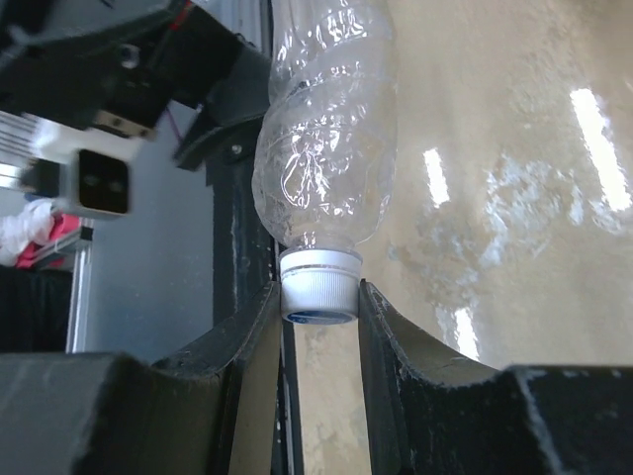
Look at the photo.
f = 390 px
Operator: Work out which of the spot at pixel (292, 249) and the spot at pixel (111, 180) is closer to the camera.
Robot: Closer: the spot at pixel (292, 249)
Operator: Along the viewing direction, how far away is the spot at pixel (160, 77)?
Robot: The spot at pixel (160, 77) sits about 247 mm away.
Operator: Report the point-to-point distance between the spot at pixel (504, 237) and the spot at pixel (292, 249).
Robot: About 268 mm, straight-line.
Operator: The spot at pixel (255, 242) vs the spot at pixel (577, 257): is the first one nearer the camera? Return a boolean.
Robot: False
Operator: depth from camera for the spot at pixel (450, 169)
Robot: Somewhere near 390 mm.
